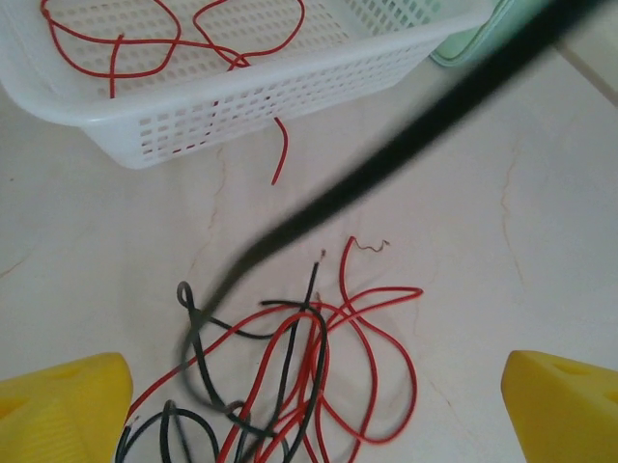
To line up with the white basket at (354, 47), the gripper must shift right.
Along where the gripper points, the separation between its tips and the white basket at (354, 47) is 19.7cm.
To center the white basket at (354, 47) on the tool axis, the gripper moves 2.6cm to the right and 7.3cm up.
